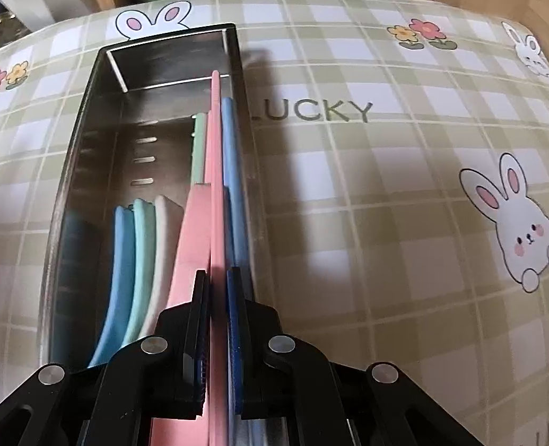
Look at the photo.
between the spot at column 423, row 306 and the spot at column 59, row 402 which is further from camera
The spot at column 423, row 306 is the more distant one.
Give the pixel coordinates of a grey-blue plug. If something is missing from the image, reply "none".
none
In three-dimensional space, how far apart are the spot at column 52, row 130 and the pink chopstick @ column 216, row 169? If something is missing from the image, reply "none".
Around 0.146 m.
